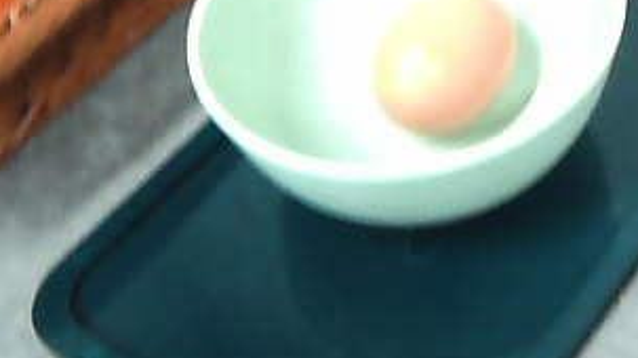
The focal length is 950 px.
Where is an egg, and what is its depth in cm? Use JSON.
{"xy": [451, 76], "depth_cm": 30.0}
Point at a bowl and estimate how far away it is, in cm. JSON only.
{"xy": [293, 9], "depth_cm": 32.7}
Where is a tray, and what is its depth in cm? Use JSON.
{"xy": [321, 354], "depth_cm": 29.6}
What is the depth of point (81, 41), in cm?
35.2
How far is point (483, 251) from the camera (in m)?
0.310
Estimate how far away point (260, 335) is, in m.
0.302
